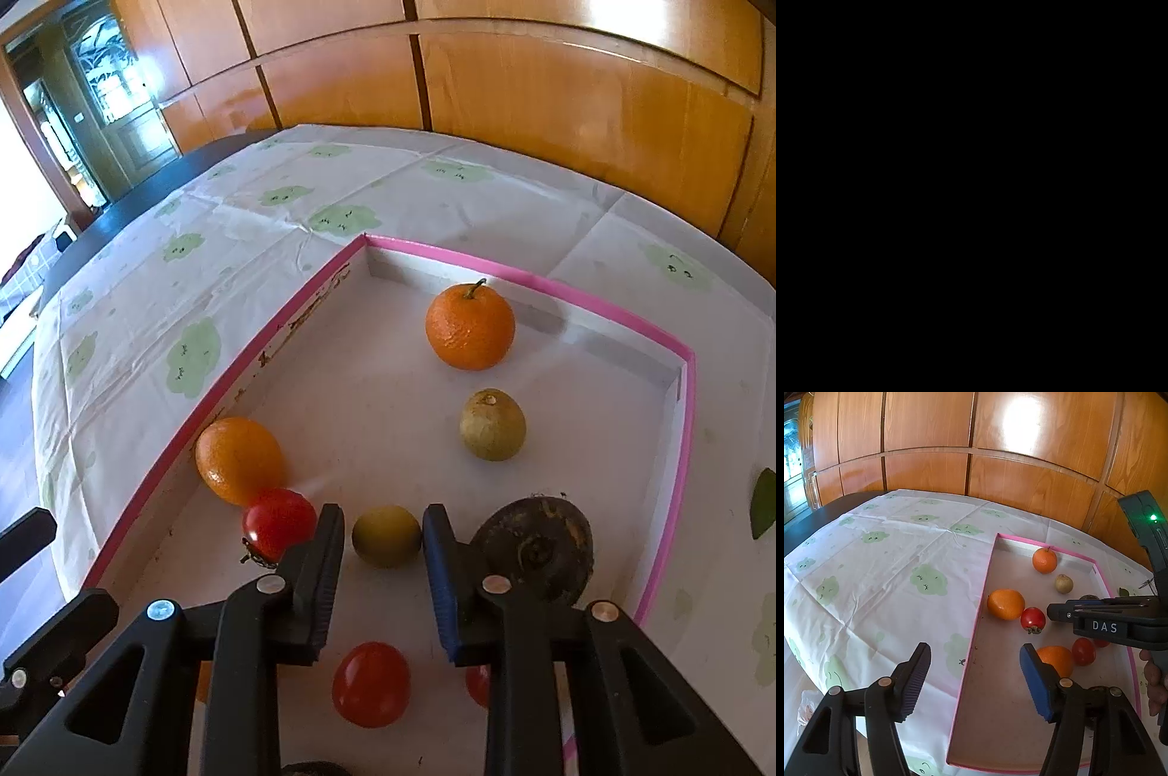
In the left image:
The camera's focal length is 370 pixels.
In reality, the pale green fruit at 491,425 is 1.1 in wide.
In the comparison between the calyx at 257,558 and the stemmed orange at 469,325, the closer to the camera is the calyx.
